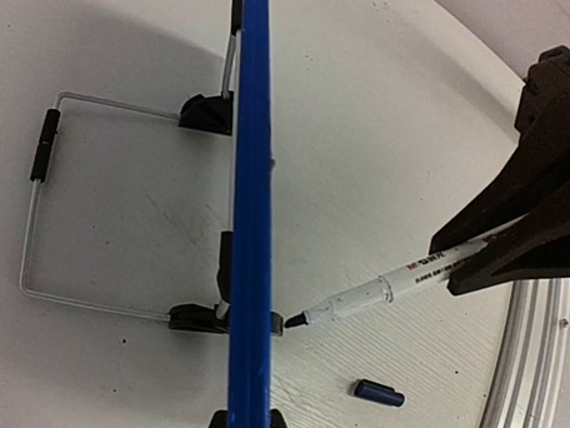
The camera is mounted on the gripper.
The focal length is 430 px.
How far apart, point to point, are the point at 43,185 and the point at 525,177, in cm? 27.9
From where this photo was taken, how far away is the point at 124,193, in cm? 28.1
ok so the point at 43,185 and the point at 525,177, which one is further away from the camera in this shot point at 43,185
